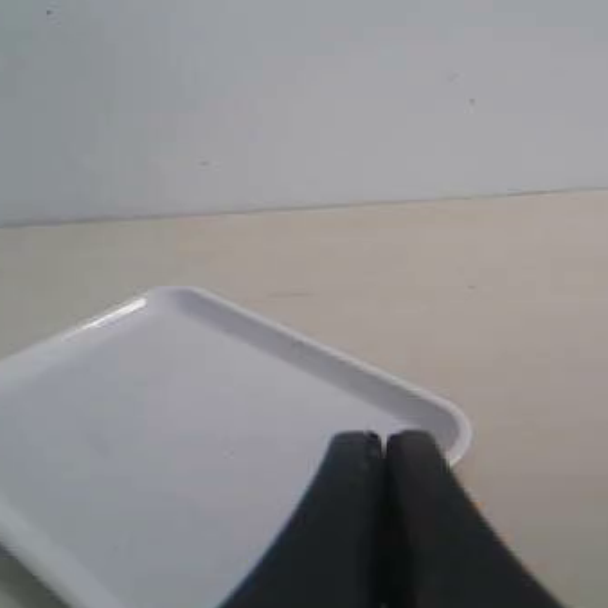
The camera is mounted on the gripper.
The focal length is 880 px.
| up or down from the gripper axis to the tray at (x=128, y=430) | down |
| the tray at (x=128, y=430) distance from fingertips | 37.6 centimetres |
